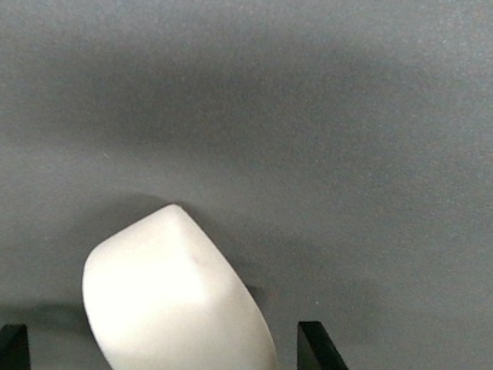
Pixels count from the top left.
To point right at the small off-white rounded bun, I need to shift 5 mm to the right and 28 mm up.
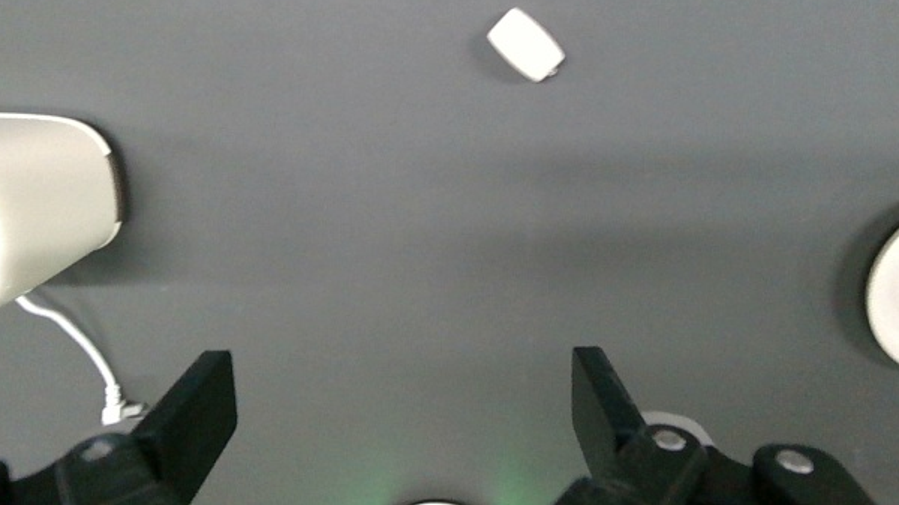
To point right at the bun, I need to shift 81 mm to the right and 136 mm up.
